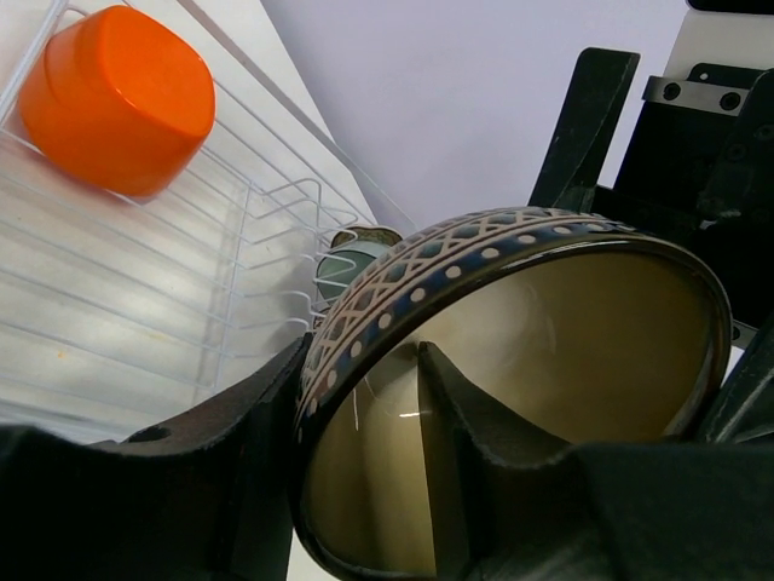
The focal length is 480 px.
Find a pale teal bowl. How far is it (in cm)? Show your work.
Location: (351, 248)
Edge pixels: (319, 288), (367, 241)
Apparent size = √((367 - 319)² + (288 - 241)²) = 67 px
Real size ≈ 7.3 cm
Depth = focal length × real size / apparent size = 480 × 7.3 / 67 = 52.3 cm
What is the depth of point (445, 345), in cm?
15.4
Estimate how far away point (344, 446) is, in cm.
13.7
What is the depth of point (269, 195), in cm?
52.9
